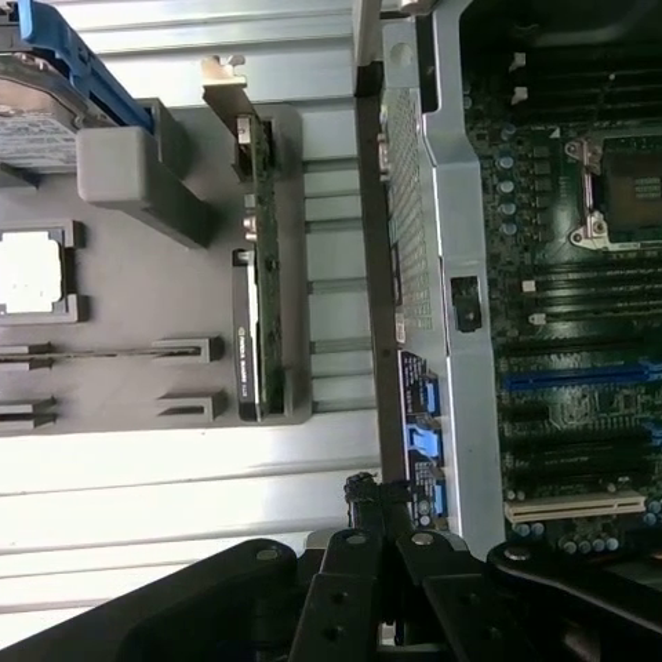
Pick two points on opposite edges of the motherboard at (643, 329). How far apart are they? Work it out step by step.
Physical span ≈ 30.9 cm
Edges: (625, 46), (657, 532)
Span in the image = √((657 − 625)² + (532 − 46)²) = 487 px
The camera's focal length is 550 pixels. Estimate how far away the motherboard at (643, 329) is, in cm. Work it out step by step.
Distance = focal length × physical span ÷ span in the image = 550 × 30.9 ÷ 487 = 34.9 cm
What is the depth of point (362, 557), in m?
0.099
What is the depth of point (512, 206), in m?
0.335
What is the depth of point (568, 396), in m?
0.345
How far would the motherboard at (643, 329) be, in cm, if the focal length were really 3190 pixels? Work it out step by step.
Distance = focal length × physical span ÷ span in the image = 3190 × 30.9 ÷ 487 = 202.4 cm
